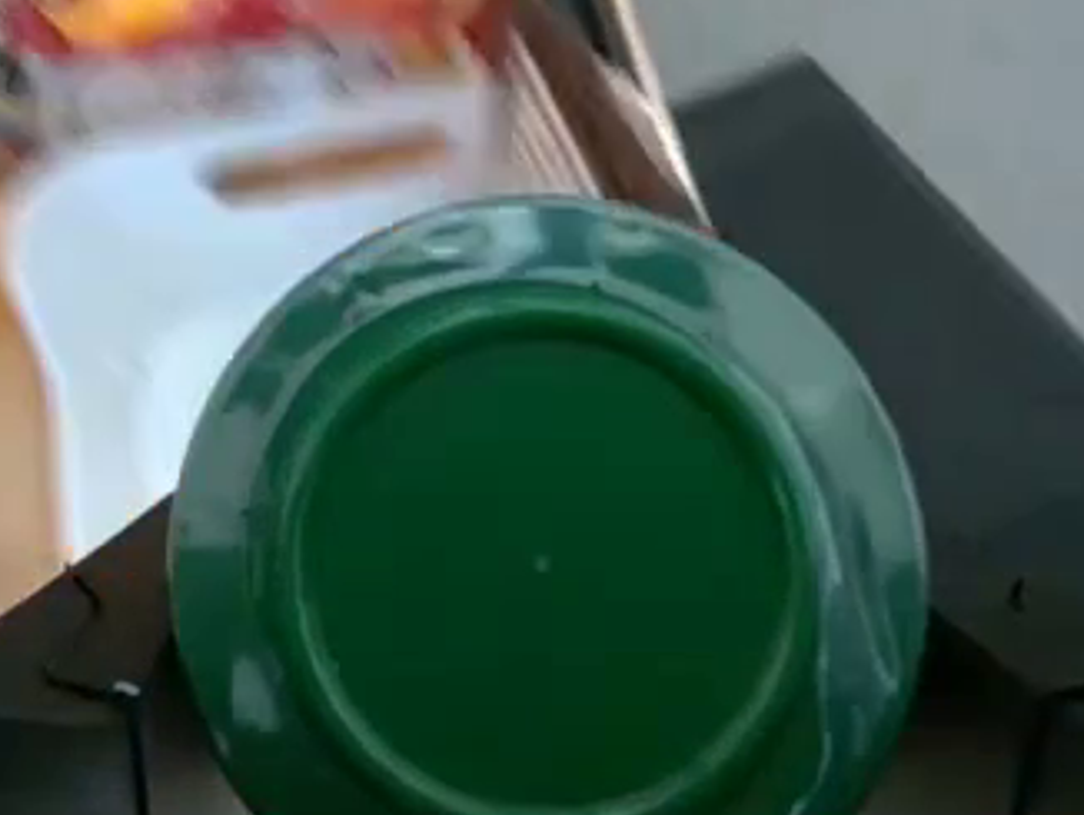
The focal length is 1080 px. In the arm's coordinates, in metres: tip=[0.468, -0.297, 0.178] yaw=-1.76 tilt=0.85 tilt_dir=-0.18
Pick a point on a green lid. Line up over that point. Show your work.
Green lid: at (543, 547)
Where the gripper would land: (501, 481)
Error right in the image ~ -0.003 m
Error up in the image ~ -0.019 m
Image right, in the arm's axes = (cos(yaw), sin(yaw)) = (cos(-1.76), sin(-1.76)) = (-0.188, -0.982)
Image up, in the arm's axes = (-sin(yaw), cos(yaw)) = (0.982, -0.188)
Move = error right * image right + error up * image up = -0.003 * (-0.188, -0.982) + (-0.019) * (0.982, -0.188) = (-0.018, 0.007) m
Target = tip + move = (0.468, -0.297) + (-0.018, 0.007) = (0.450, -0.290) m
Distance to move = sqrt((-0.018)**2 + 0.007**2) = 0.019 m
Lined up before the move (within 0.02 m)? 0.019 < 0.02, so yes
